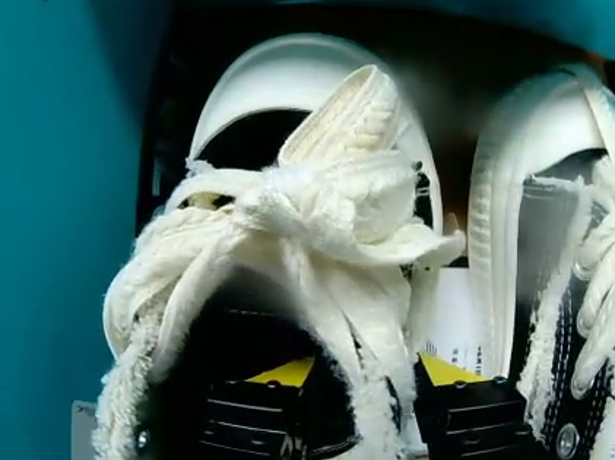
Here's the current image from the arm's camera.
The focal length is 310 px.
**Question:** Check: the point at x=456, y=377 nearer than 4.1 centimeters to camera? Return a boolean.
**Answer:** false

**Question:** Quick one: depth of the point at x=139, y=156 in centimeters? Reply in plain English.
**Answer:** Looking through the camera, the point at x=139, y=156 is about 11.3 centimeters away.

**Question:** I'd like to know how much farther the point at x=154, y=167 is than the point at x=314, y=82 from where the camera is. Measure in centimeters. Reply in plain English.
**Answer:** Compared with the point at x=314, y=82, the point at x=154, y=167 is farther from the lens by 3.8 centimeters.

